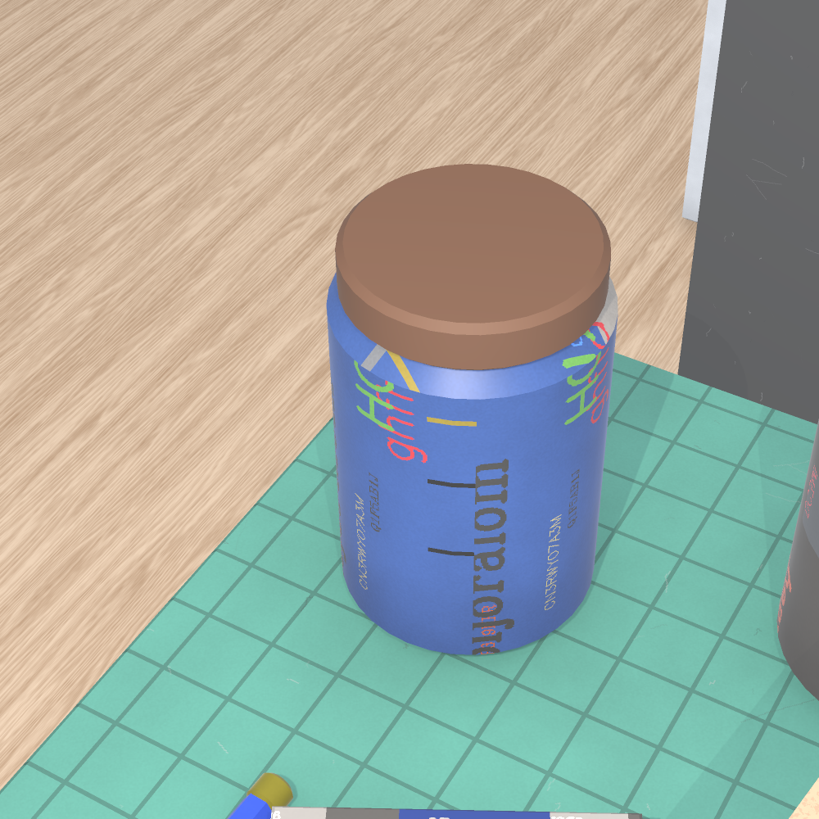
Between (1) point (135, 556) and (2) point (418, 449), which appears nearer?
(2) point (418, 449)

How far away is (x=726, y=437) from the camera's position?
1.798 ft

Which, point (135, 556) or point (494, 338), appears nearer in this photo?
point (494, 338)

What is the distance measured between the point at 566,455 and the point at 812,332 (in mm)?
520

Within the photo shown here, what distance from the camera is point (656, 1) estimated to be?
2462 mm

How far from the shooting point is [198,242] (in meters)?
2.052

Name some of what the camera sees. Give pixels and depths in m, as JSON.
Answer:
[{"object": "jar", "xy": [470, 404], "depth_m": 0.410}]

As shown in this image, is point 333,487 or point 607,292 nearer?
point 607,292

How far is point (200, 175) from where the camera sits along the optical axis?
7.071ft

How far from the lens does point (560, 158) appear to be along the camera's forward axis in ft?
7.130

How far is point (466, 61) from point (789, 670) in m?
1.951

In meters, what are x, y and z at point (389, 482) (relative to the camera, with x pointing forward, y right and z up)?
(0.439, -0.005, -0.019)

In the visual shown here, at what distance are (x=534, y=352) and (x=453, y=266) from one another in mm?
30

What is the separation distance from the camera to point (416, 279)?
0.411m

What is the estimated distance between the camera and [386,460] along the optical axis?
0.434 metres

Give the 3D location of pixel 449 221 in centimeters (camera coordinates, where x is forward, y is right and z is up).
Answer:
(42.8, 1.0, 4.8)

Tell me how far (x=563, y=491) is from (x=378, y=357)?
0.214ft

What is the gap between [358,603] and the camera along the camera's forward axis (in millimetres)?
489
